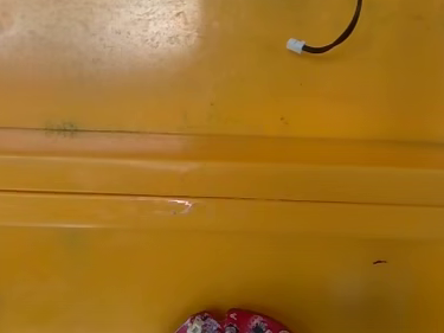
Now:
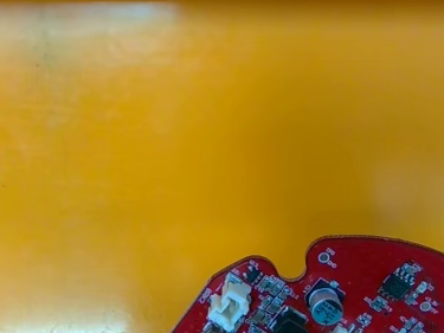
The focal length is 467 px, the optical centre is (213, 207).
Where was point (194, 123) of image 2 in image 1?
[153, 278]
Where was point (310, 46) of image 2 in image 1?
[216, 241]
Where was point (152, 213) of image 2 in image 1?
[127, 325]
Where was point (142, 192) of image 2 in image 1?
[122, 313]
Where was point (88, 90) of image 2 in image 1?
[95, 258]
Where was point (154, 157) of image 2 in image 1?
[130, 294]
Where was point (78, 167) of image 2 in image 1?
[87, 298]
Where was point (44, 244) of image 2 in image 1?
out of view
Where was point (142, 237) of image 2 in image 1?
out of view
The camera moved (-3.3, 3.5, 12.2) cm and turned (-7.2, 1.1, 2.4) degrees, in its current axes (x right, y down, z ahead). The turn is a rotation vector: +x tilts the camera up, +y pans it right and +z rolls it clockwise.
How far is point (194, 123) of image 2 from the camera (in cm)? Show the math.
In image 1: (153, 278)
Lens distortion: small
With the camera's turn undone = (153, 278) rotated by (7.2, -1.1, -2.4) degrees = (146, 222)
Parallax in y = 222 - 123 = 99 px
Pixels from centre = 222 - 207 = 15 px
Depth = (focal length × move down - pixels from centre × move ahead) / parallax = (467 × 3.5 - 15 × 12.2) / 99 = (1634.5 - 183) / 99 = 1451.5 / 99 = 14.7 cm
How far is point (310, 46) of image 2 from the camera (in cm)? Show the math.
In image 1: (216, 241)
Lens distortion: small
With the camera's turn undone = (216, 241) rotated by (7.2, -1.1, -2.4) degrees = (207, 182)
Parallax in y = 182 - 46 = 136 px
Pixels from centre = 182 - 207 = -25 px
Depth = (focal length × move down - pixels from centre × move ahead) / parallax = (467 × 3.5 - (-25) × 12.2) / 136 = (1634.5 - (-305)) / 136 = 1939.5 / 136 = 14.3 cm
